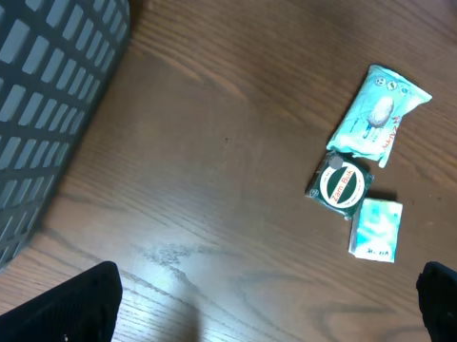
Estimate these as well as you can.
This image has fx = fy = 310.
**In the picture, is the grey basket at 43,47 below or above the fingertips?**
The grey basket at 43,47 appears above the fingertips in the picture.

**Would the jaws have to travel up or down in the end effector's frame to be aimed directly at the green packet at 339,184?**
Go down.

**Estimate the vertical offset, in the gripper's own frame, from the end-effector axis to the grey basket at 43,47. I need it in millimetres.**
Move 56 millimetres up.

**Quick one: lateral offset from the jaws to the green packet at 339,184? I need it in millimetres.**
I'd say 88 millimetres right.

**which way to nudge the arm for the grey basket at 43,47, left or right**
Left, judging by the image.

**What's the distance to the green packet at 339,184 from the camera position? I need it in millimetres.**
377 millimetres from the camera.

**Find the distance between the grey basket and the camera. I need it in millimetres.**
Roughly 213 millimetres from the viewpoint.

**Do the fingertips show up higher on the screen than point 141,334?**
Yes.

